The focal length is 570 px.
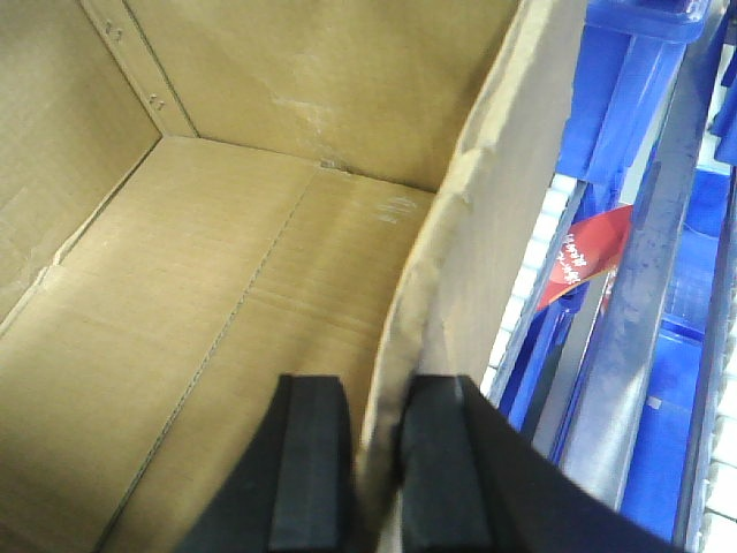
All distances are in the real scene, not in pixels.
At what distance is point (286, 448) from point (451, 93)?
25.3 cm

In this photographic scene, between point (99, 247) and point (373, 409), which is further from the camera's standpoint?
point (99, 247)

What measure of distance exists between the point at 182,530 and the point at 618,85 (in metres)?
0.400

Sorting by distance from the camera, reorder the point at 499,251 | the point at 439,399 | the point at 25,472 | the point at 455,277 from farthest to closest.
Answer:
the point at 25,472 > the point at 499,251 > the point at 455,277 > the point at 439,399

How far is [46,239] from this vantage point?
1.241ft

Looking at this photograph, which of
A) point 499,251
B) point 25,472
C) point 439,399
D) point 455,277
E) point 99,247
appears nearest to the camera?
point 439,399

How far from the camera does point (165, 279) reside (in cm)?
36.6

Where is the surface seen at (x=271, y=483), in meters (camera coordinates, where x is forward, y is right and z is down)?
(0.081, -0.014, 0.031)

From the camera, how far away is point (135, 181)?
0.425m

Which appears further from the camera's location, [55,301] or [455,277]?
[55,301]

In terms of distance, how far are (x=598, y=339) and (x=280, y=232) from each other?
225mm

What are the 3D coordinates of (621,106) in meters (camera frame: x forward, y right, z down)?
(0.438, 0.193, -0.117)

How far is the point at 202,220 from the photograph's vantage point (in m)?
0.392

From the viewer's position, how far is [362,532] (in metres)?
0.097

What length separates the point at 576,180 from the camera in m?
0.545

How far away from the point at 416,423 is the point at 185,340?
0.269 meters

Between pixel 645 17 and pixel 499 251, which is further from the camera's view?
pixel 645 17

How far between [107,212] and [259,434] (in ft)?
1.186

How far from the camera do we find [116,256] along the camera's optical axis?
38.4cm

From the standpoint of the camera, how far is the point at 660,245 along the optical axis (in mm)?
433

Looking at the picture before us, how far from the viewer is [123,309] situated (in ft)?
1.174

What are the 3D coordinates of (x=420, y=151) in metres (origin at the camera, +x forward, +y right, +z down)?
(0.353, 0.033, -0.067)

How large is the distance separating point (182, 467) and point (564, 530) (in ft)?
0.879
